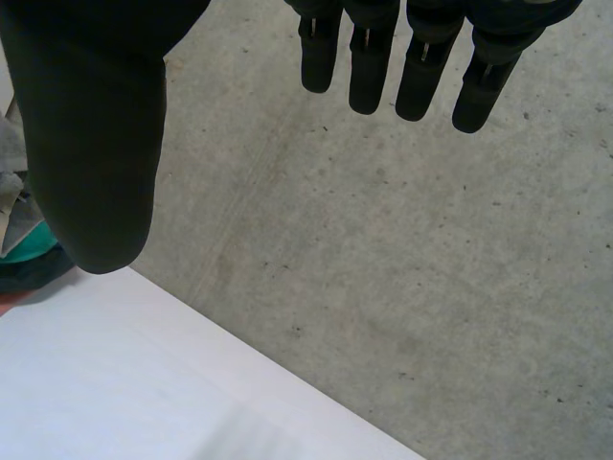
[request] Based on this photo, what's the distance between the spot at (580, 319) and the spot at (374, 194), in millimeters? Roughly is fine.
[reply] 391
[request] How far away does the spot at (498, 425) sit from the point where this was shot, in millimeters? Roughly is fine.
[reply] 634
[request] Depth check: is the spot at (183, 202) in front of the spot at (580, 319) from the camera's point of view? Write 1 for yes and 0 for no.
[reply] 0
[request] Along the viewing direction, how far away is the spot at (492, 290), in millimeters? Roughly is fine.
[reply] 634
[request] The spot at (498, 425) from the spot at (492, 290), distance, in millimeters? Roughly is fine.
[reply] 230
